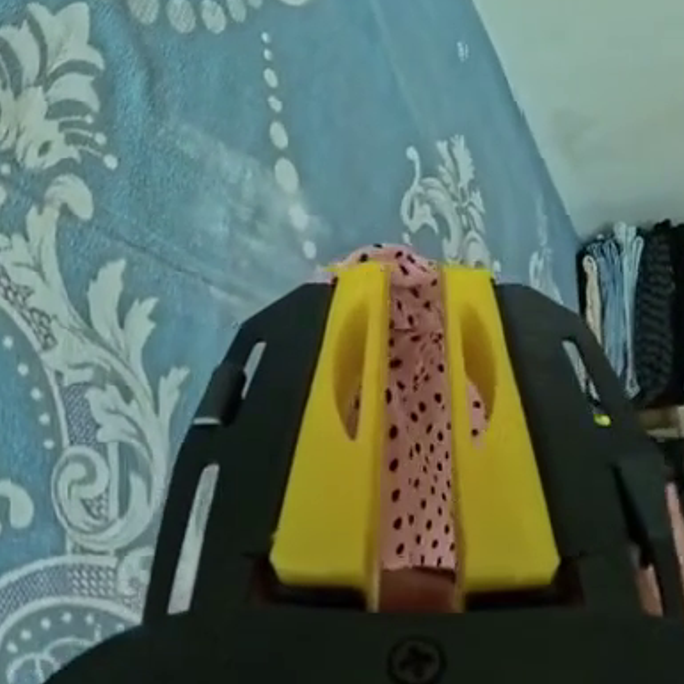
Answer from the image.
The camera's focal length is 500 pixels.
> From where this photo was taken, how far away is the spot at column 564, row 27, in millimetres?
Somewhere near 851 mm.
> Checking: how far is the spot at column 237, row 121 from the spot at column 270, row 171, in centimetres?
The distance is about 4.4 cm.
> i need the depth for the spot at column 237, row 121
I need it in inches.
Depth: 12.6 in.
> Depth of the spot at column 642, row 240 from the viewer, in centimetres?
I'd estimate 139.3 cm.
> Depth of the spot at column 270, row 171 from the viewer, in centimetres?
It's roughly 34.4 cm from the lens.
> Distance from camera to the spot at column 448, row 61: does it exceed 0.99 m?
no
